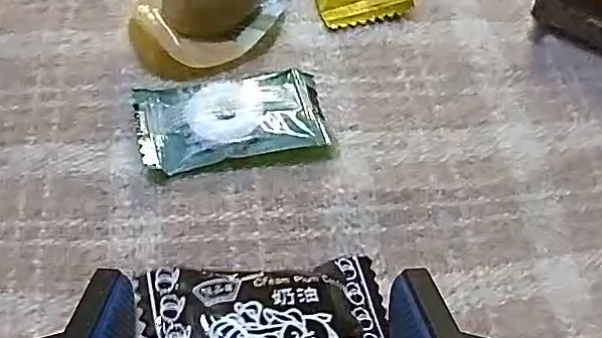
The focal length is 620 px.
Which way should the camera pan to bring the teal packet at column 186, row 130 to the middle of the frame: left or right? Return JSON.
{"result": "left"}
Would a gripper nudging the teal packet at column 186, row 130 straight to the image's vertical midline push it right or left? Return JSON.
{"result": "right"}
